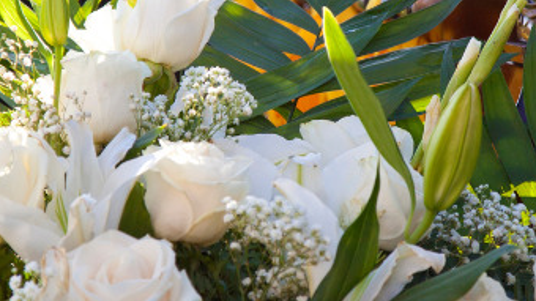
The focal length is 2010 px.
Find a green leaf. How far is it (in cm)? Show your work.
Location: (363, 100)
Opposite edges: (325, 11), (412, 197)
Span in the image = √((412 − 325)² + (197 − 11)²) = 205 px
Actual span ≈ 9.5 cm
Depth = focal length × actual span / span in the image = 2010 × 9.5 / 205 = 93.1 cm
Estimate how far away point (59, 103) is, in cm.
97.2
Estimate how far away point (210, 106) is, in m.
0.99
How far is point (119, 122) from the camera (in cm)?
97.2
